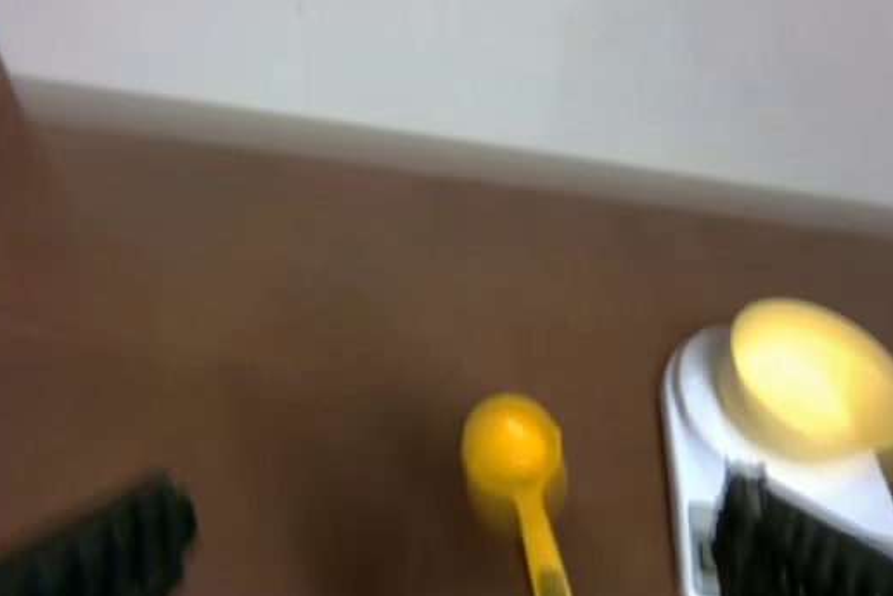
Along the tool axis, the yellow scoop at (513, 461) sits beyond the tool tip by 8.9 in.
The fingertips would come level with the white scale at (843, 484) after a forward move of 8.5 in.
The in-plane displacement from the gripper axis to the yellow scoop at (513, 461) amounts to 1.5 in right and 7.4 in down.
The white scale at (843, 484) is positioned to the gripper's right.
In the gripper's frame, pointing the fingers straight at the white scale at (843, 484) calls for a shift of 10.3 in right and 7.8 in down.
